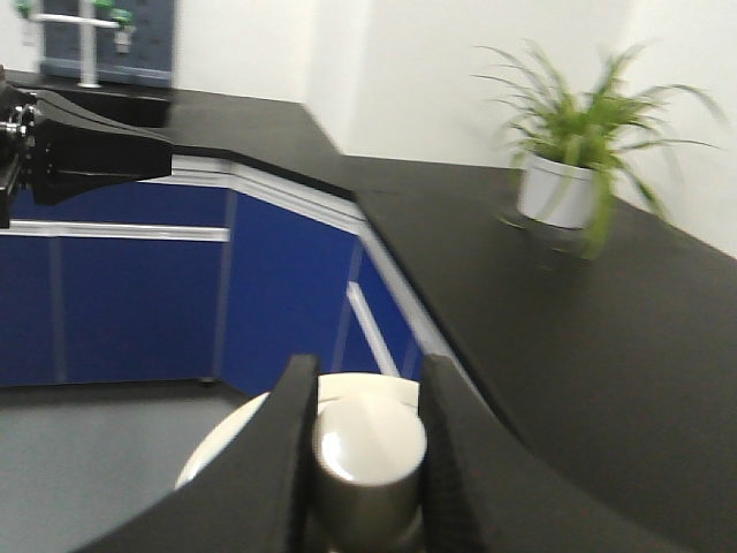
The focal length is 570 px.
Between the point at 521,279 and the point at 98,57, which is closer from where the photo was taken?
the point at 521,279

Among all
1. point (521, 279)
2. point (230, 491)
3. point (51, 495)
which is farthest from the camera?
point (51, 495)

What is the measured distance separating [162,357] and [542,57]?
1.277 m

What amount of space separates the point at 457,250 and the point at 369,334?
262 mm

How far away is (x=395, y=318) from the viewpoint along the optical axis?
1.010m

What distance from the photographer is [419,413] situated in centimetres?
11.3

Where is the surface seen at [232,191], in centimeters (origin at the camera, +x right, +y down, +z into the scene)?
(-32.3, -15.6, 136.7)

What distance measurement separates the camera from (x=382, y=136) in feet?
4.794

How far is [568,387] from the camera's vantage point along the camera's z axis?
68.3 centimetres

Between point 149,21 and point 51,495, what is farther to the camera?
point 149,21

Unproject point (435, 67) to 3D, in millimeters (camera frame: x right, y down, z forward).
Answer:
(170, -468, 1416)

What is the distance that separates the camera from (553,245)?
1116mm

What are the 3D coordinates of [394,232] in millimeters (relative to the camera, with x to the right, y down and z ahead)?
(50, -46, 1055)

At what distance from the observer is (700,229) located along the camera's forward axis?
1.281m

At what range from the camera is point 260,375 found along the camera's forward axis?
1542 mm

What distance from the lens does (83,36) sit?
5.405ft

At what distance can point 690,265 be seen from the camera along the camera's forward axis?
112.9 cm

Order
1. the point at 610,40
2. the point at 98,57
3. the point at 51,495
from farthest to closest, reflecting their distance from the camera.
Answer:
the point at 98,57
the point at 610,40
the point at 51,495

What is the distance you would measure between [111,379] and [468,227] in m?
1.069

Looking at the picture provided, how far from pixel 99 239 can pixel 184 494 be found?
144.9cm

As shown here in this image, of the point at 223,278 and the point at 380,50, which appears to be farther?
the point at 223,278

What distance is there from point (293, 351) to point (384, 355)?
47.6 centimetres

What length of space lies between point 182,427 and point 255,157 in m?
0.797
